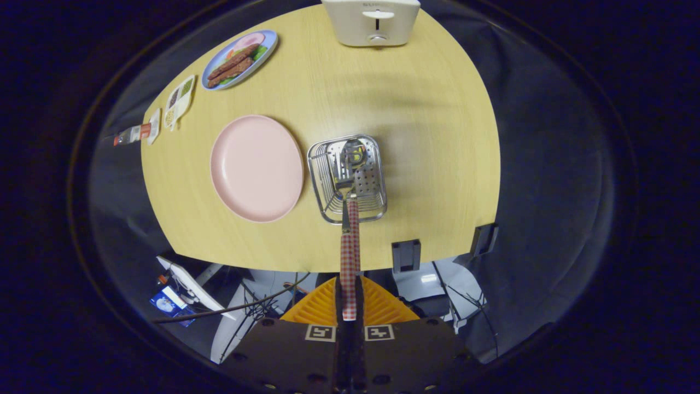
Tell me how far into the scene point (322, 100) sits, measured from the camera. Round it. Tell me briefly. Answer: About 24 cm from the camera.
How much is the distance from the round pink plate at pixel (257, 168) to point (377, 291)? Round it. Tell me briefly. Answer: Close to 29 cm.
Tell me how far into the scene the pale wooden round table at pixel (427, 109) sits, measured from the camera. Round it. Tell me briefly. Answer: Approximately 24 cm.
